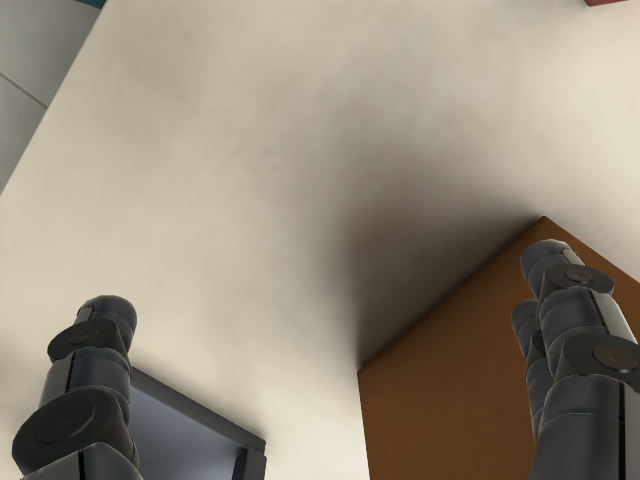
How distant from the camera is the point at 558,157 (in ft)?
0.796

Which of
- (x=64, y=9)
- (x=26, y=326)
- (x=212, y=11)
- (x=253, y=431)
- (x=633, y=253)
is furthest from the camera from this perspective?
(x=64, y=9)

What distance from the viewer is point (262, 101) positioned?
228 millimetres

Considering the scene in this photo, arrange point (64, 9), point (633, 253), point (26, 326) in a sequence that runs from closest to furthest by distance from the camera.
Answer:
1. point (633, 253)
2. point (26, 326)
3. point (64, 9)

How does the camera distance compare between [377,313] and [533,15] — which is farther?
[377,313]

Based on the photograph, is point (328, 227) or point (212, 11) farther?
point (328, 227)

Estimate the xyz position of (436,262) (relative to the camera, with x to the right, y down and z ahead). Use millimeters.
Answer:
(81, 16, 274)

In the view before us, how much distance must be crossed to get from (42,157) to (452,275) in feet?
0.908

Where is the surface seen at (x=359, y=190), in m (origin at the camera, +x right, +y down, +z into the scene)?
(0.025, -0.032, 0.251)

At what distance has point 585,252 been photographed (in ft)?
0.704

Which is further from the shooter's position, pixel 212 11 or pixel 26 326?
pixel 26 326

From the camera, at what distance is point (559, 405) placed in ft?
0.199

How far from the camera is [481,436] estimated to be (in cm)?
19.6

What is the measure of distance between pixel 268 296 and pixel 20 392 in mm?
229

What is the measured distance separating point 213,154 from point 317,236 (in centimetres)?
8.4

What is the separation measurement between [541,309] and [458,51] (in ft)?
0.582

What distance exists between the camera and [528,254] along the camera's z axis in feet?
0.352

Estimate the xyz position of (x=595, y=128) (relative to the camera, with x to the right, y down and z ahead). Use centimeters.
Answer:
(16.5, -6.7, 23.5)

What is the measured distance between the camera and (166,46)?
21.5 cm

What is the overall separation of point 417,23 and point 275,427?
322 mm

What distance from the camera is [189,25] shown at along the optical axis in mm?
211

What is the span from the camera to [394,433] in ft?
0.797

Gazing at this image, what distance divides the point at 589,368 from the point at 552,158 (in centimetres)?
21.7
